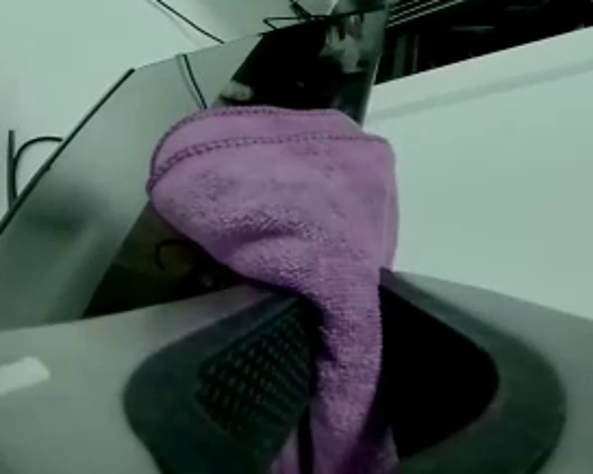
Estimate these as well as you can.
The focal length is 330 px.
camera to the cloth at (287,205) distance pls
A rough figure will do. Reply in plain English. Around 105 mm.
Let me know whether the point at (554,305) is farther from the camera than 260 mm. Yes.
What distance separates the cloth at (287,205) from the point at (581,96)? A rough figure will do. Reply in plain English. Around 623 mm.
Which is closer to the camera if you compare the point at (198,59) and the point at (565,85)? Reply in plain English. The point at (198,59) is nearer.
